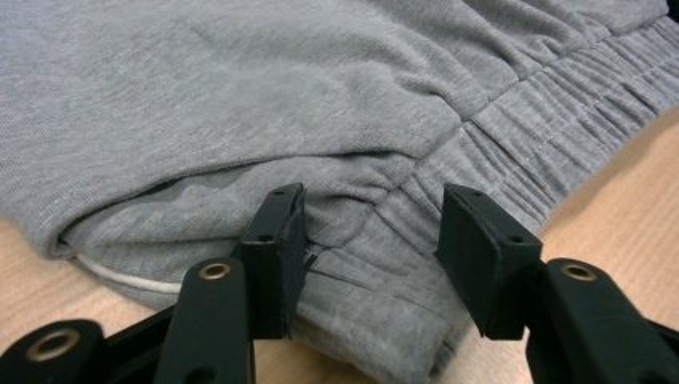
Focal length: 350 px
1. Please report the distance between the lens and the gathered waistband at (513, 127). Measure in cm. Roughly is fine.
The camera is 12 cm from the gathered waistband at (513, 127).
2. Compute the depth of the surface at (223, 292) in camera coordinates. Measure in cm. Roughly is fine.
It's about 6 cm away.
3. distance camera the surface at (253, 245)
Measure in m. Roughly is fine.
Looks like 0.07 m.
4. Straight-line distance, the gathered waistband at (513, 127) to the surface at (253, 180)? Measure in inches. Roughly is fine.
4 in
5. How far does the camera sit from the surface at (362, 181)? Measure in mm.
Roughly 105 mm.
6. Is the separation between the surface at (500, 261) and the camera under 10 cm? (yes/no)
yes
